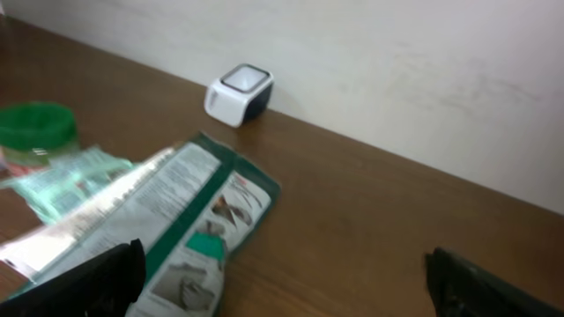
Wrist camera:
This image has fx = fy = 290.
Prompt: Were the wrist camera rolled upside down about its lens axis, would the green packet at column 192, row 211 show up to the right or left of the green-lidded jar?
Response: left

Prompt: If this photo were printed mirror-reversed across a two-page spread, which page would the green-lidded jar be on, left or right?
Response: right

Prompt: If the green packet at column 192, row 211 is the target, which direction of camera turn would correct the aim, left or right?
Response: left

